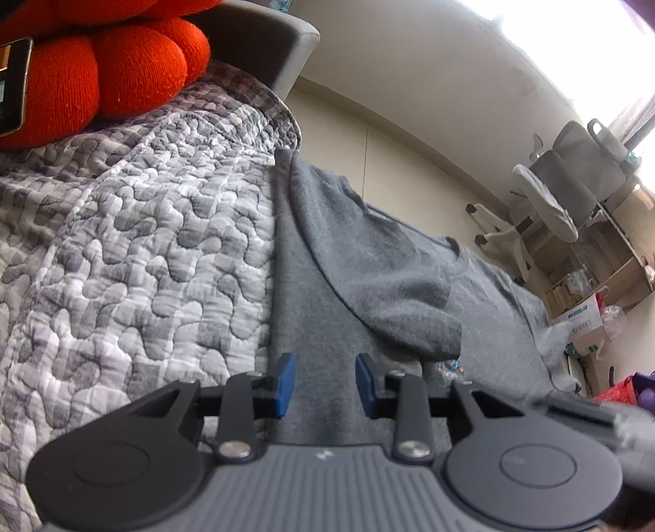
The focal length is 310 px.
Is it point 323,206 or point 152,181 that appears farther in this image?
point 323,206

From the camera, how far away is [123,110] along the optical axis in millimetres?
214

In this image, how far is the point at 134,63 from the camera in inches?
7.49

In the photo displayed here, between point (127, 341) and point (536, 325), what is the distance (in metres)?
0.445

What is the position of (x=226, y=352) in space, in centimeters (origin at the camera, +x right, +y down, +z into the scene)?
(-5.2, 3.4, 15.9)

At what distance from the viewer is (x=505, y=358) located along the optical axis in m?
0.281

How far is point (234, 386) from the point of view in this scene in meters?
0.093

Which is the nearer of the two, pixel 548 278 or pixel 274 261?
pixel 274 261

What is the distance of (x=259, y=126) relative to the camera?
0.401 m

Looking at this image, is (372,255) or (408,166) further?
(408,166)

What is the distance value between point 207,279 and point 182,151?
161 mm

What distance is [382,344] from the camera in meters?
0.202

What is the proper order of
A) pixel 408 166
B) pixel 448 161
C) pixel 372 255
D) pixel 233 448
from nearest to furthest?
pixel 233 448 → pixel 372 255 → pixel 408 166 → pixel 448 161

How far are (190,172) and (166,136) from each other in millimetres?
59

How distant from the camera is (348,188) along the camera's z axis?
31.5 centimetres

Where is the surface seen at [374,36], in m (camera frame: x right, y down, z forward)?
(0.300, -1.474, 1.320)

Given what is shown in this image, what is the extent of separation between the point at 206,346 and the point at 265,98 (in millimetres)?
414

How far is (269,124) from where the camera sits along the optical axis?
0.434 metres

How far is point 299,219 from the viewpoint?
0.230 m

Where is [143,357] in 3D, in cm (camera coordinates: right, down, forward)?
(-9.2, 3.4, 13.5)

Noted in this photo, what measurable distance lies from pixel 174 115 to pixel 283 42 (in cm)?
22.2

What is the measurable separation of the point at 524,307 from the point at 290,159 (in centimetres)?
34.5

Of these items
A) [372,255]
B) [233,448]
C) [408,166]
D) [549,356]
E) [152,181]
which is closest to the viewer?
[233,448]
